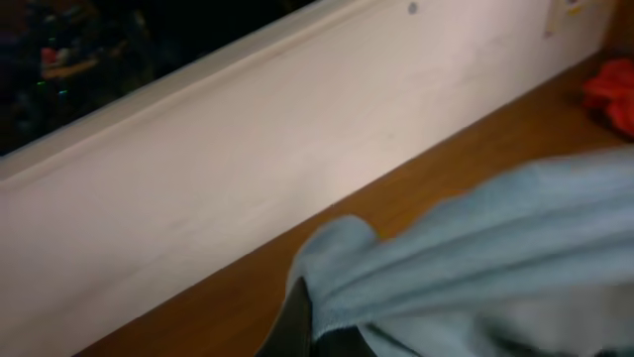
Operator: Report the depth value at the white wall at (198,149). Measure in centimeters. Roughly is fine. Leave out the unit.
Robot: 51
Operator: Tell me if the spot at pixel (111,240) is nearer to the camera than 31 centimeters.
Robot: Nope
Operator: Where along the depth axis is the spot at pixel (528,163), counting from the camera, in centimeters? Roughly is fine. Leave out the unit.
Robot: 65
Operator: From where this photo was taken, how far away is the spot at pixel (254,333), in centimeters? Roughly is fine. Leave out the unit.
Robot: 58
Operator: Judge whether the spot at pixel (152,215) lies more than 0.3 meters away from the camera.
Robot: Yep
